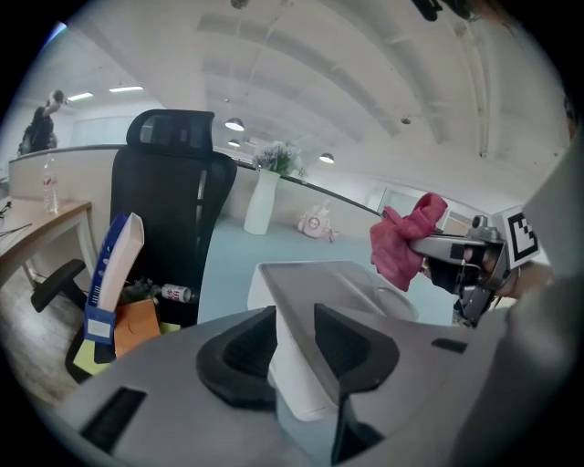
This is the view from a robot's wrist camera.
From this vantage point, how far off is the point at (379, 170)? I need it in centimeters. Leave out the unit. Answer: 337.4
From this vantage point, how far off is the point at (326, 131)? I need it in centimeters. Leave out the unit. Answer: 366.7
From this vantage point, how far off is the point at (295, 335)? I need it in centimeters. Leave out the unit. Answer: 11.2
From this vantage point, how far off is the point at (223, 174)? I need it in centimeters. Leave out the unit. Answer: 40.9
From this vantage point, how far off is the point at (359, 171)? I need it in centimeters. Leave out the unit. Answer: 387.0
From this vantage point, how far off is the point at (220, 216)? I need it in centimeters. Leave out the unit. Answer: 55.8
